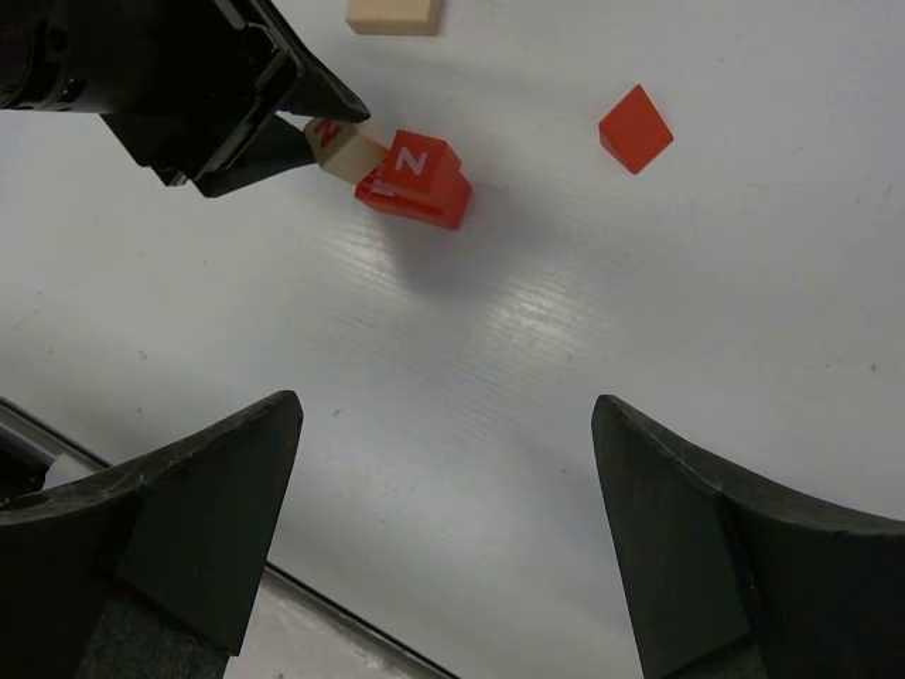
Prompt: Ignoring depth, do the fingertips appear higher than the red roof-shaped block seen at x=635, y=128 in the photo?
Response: no

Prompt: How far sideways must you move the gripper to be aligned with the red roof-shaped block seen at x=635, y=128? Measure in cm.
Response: right by 9.7

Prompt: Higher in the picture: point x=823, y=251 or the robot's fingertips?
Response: point x=823, y=251

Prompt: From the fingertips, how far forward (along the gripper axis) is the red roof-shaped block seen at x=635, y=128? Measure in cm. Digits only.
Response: 19.8

